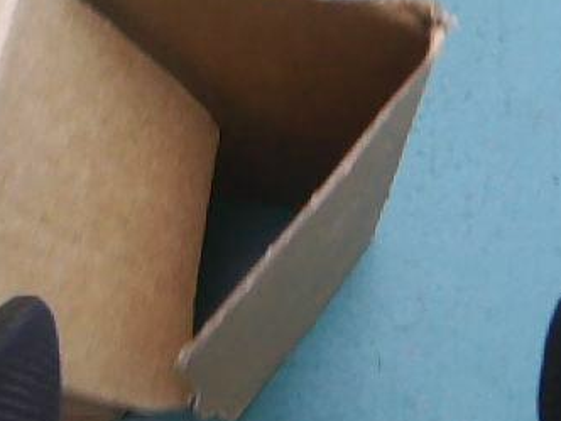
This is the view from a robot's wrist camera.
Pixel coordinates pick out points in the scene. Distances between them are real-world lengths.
Next, the distance between the spot at pixel 159,85 and the spot at pixel 294,16.
=> about 2.7 in
Tell me the distance from the viewpoint to the spot at pixel 436,288.
=> about 14.2 in
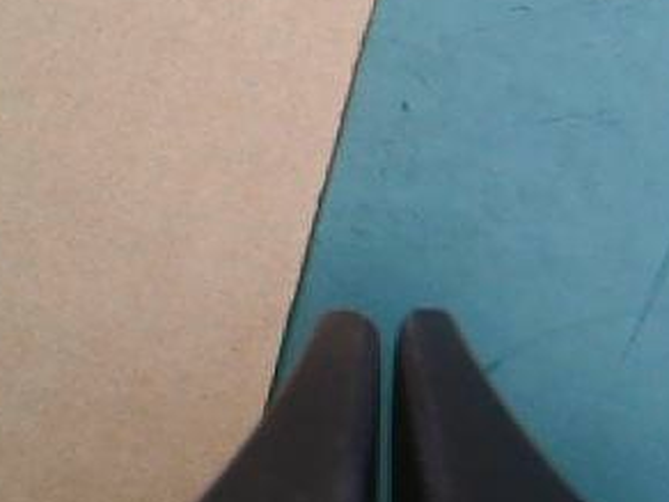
Next, the distance between the spot at pixel 640,1 and the spot at pixel 438,97.
=> about 1.6 in
Tell me the distance from the viewpoint to the spot at pixel 310,177.
=> about 7.8 in
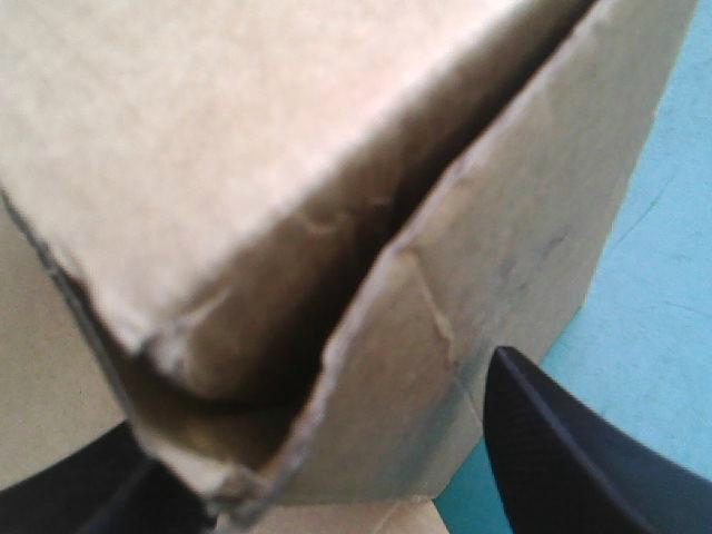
Next, the distance between the spot at pixel 689,289 and the spot at pixel 463,516.
=> about 5.0 in
Tell me the distance from the viewpoint to the spot at pixel 120,473.
=> about 2.8 in
